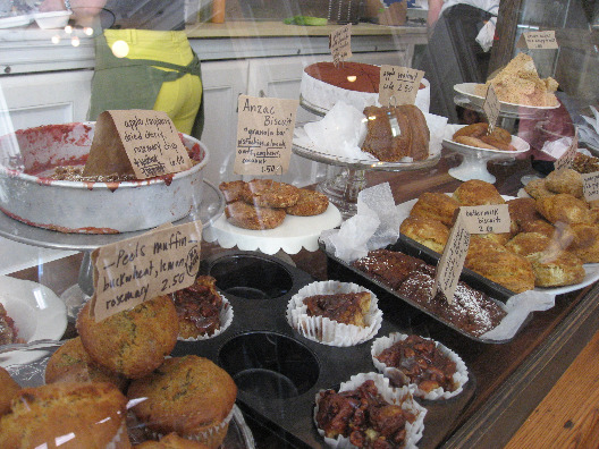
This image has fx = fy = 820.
Prompt: Say the depth of the white plate at (503,104). Reply in plain English.
Response: The estimated depth of the white plate at (503,104) from the camera is 1.442 metres.

Prompt: Quick question, how long is the price card on stick at (144,268)? Reply in plain English.
Response: The real-world length of the price card on stick at (144,268) comes to approximately 0.103 metres.

Prompt: Sanity check: how long is the muffin at (132,337) really? Reply in plain English.
Response: Taking its longest dimension, the muffin at (132,337) measures about 0.079 metres.

Prompt: How far off is the muffin at (132,337) from whoever took this picture? Reply in plain English.
Response: Relative to the camera, the muffin at (132,337) sits at a depth of 0.671 metres.

Prompt: Roughly how long would you say the white plate at (503,104) is? Reply in plain English.
Response: Physically, the white plate at (503,104) is about 0.189 metres in length.

